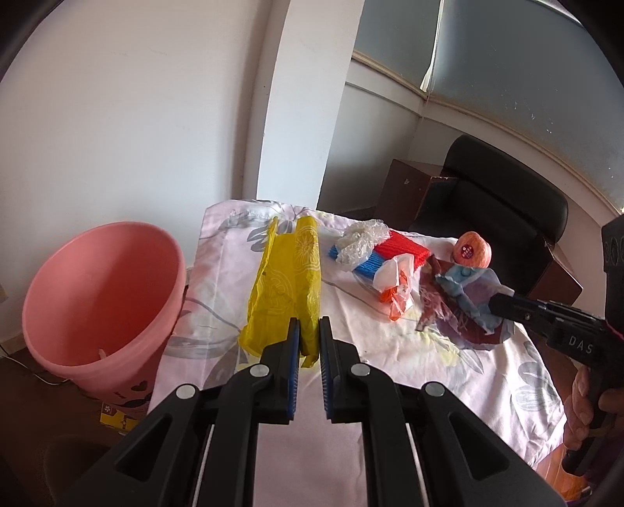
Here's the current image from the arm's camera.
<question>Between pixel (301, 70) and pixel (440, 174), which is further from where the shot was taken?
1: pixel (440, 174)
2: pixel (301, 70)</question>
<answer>1</answer>
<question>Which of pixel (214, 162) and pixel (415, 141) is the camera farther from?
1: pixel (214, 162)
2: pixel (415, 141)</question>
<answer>2</answer>
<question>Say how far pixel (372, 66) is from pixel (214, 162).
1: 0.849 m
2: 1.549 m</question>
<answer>1</answer>
